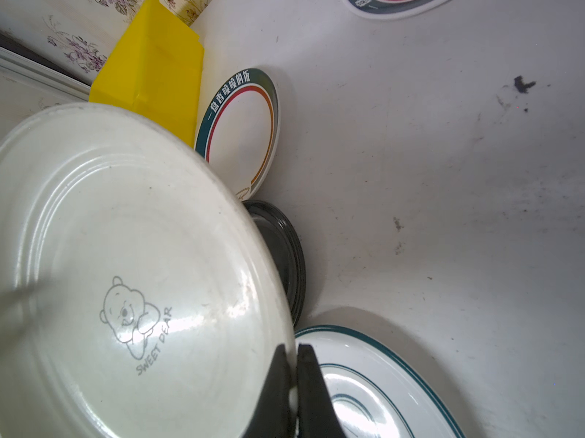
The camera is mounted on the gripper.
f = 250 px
The z-distance from the camera to pixel x=2, y=25 is 0.572 m.
The z-distance from the camera to the yellow plastic bin at x=156, y=71 is 0.360 m.
Pixel x=246, y=164 is at a depth of 0.311 m.
